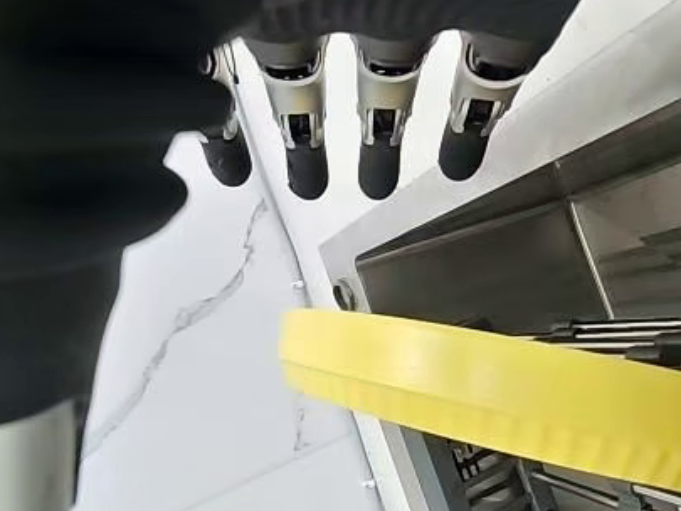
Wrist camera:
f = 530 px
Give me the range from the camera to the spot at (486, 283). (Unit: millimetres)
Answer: That's 384 mm.
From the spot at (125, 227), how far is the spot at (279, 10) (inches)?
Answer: I get 1.5 in.
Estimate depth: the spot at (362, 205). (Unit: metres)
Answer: 0.346 m or so.
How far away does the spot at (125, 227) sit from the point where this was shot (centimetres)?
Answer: It's 6.0 cm away.
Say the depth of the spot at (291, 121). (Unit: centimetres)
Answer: 15.0 cm or so.
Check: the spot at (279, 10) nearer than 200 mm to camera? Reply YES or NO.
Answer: YES
